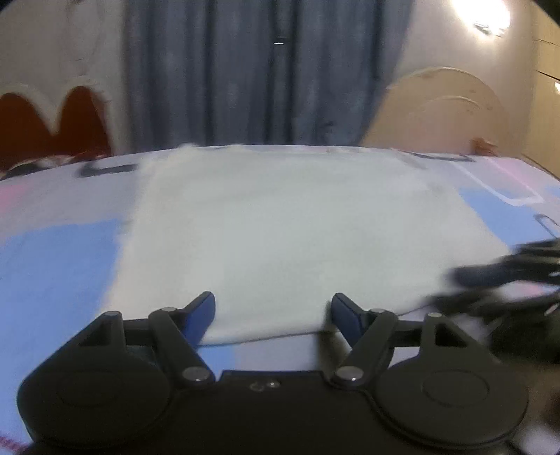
I'm trying to tell which is farther from the camera, the spot at (327, 82) or the spot at (421, 176).
the spot at (327, 82)
what's the real distance the spot at (293, 220) to the spot at (291, 309)
85 mm
What's the camera's distance to the spot at (293, 220)?
212 mm
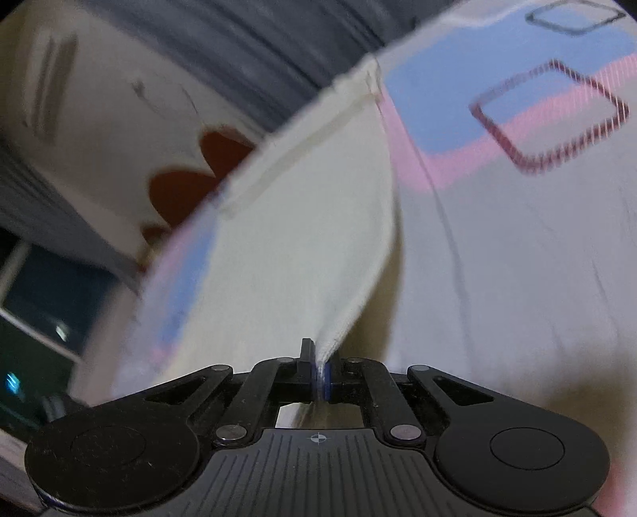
I'm trying to tell which is farther from the camera, the spot at (220, 94) or the spot at (271, 39).
the spot at (220, 94)
what's the real distance the spot at (220, 94) to the spot at (306, 56)
491 mm
What's the camera's distance to the spot at (239, 142)?
1494 mm
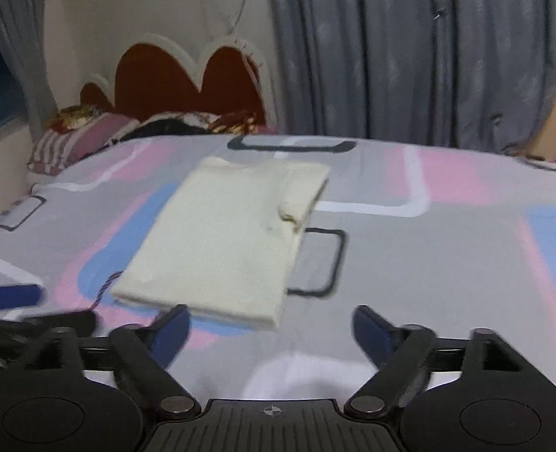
I'm trying to tell which is farther from the camera, the spot at (334, 144) or the spot at (276, 68).
the spot at (276, 68)
what's the real distance the spot at (278, 34) to the spot at (96, 205)
1215 mm
What's the camera's distance to the spot at (96, 205)?
450 mm
